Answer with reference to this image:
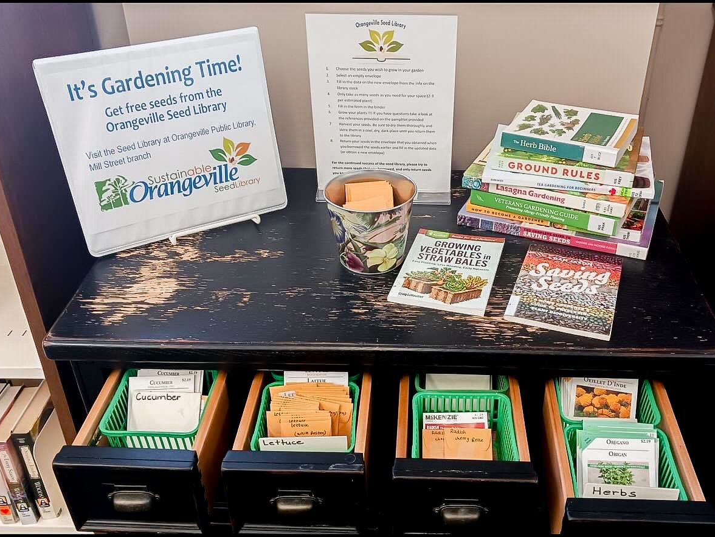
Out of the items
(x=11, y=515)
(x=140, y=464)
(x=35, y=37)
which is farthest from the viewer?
(x=11, y=515)

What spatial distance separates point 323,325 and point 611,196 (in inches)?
19.4

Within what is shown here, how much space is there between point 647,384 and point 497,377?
224mm

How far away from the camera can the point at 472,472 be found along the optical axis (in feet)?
2.89

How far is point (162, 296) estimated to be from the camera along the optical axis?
1.08 m

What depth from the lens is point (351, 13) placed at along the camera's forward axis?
1.31 meters

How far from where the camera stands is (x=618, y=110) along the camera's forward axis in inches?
52.5

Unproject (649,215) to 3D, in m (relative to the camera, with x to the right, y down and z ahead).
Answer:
(0.49, -0.09, 1.17)

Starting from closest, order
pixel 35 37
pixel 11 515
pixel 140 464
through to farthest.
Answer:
pixel 140 464, pixel 35 37, pixel 11 515

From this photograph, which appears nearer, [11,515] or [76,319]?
[76,319]

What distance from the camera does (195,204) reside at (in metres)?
1.21

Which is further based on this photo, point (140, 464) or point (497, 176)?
point (497, 176)

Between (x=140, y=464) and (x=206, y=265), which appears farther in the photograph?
(x=206, y=265)

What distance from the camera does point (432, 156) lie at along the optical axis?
49.2 inches

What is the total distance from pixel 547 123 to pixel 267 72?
0.55 metres

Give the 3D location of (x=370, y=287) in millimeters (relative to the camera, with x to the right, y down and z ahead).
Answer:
(20, 29, 1080)

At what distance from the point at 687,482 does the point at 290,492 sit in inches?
20.4

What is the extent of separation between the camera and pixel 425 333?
0.98 metres

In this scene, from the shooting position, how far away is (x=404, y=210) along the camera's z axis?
105 cm

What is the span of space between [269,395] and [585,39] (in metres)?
0.84

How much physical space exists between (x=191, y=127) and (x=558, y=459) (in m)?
0.76

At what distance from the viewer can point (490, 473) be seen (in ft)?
2.87

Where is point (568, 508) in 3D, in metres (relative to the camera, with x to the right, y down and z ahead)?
(0.26, 0.29, 0.85)
